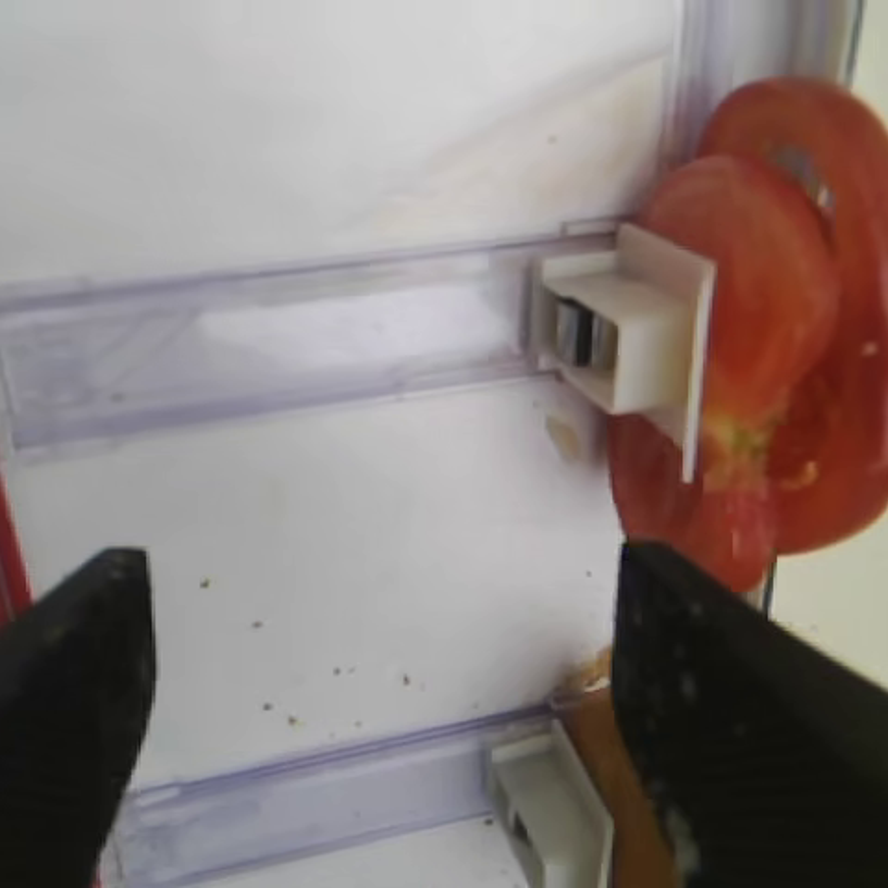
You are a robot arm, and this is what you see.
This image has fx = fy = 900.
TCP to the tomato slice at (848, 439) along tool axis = 5 centimeters
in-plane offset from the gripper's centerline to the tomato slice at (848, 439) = Right: 8 centimeters / up: 0 centimeters
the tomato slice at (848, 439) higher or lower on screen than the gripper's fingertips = Higher
